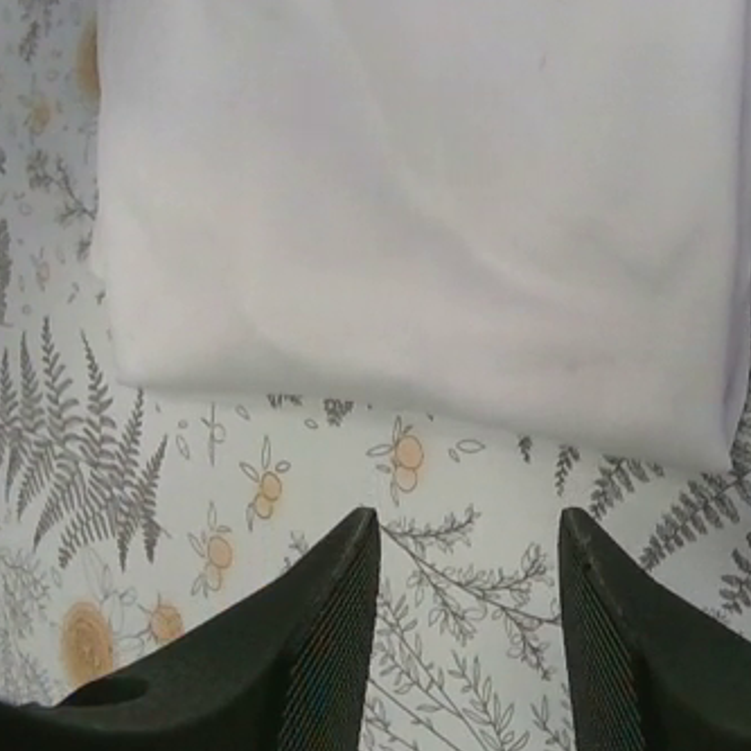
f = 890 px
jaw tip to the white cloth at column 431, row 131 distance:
112 mm.
